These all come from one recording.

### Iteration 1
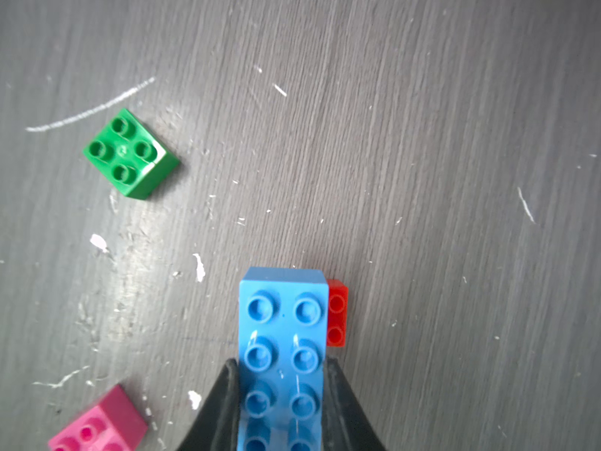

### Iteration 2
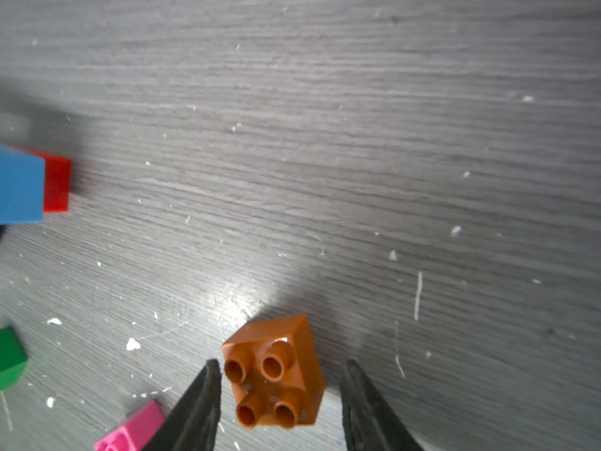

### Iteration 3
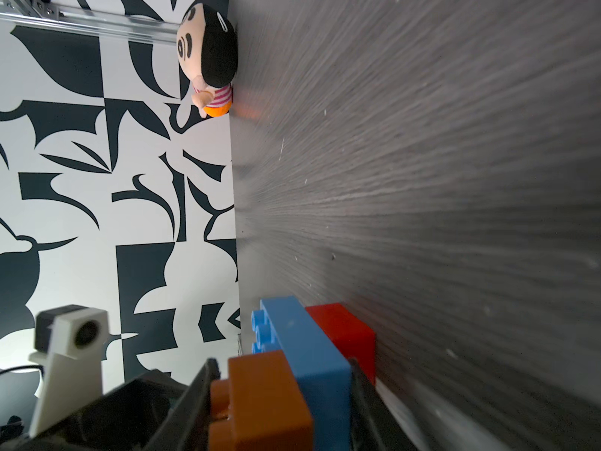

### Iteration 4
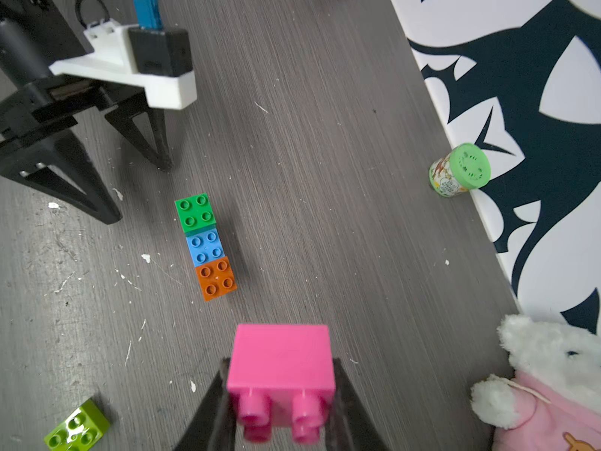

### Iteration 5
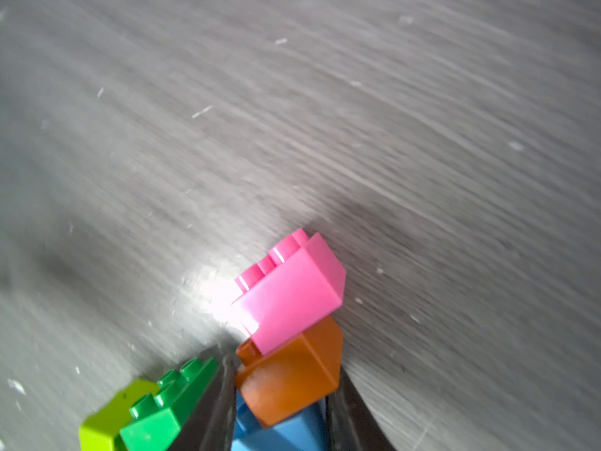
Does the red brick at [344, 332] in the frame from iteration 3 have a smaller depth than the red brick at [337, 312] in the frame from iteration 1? Yes.
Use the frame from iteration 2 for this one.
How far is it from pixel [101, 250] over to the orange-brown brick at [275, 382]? 0.13 m.
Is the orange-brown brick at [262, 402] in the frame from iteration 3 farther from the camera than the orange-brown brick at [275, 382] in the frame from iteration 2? No.
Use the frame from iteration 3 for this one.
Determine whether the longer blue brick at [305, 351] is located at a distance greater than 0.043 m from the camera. Yes.
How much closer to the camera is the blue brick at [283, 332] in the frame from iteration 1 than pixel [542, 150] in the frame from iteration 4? 0.30 m.
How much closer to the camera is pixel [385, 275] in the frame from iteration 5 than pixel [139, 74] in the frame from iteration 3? 0.51 m.
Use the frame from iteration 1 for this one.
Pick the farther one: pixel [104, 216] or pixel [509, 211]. Pixel [509, 211].
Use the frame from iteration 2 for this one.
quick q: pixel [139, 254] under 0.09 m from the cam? No.
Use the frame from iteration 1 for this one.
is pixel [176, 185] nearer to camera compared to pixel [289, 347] No.
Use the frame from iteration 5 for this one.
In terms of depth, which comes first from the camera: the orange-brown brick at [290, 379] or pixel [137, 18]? The orange-brown brick at [290, 379].
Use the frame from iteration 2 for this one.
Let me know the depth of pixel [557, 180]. 0.08 m.
